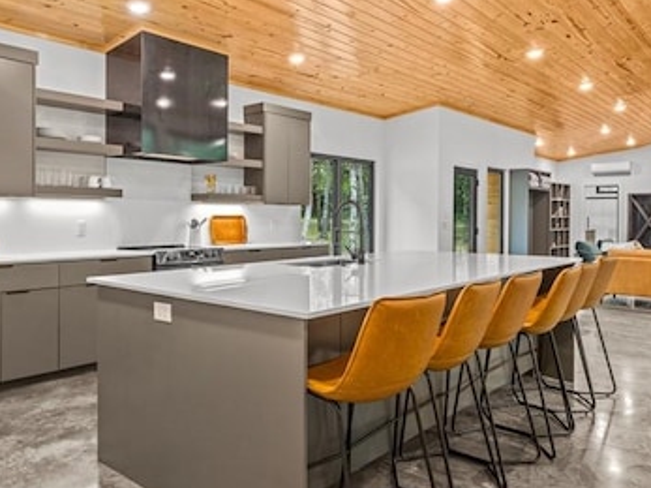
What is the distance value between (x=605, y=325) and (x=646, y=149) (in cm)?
823

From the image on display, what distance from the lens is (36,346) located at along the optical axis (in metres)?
4.03

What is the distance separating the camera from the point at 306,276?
9.60 feet

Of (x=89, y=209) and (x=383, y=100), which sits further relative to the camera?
(x=383, y=100)

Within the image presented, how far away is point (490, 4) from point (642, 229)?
10497mm

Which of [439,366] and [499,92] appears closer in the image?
[439,366]

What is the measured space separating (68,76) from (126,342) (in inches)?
125

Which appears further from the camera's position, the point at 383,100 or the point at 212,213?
the point at 383,100

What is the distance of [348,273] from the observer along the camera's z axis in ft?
10.3

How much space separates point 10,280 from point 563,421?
12.4 ft

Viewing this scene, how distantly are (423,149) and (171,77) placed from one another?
4256 mm

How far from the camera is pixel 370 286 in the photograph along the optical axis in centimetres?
257

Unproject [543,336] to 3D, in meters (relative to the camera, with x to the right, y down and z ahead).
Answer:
(1.63, 0.69, 4.49)

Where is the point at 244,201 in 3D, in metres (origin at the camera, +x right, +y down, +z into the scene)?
(-0.89, -0.46, 6.07)

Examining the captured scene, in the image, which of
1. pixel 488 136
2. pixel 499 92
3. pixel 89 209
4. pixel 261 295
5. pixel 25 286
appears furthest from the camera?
pixel 488 136

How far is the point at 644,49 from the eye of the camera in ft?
19.8

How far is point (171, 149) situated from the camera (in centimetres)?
491

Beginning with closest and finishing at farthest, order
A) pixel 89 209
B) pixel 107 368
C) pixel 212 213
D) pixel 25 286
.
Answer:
pixel 107 368 < pixel 25 286 < pixel 89 209 < pixel 212 213

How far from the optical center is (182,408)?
240cm

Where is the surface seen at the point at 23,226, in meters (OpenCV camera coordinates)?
(-2.51, -0.15, 4.50)

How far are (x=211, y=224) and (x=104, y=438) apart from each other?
11.1 feet

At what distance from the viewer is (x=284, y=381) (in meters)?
2.03

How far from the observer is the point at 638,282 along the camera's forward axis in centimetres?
794
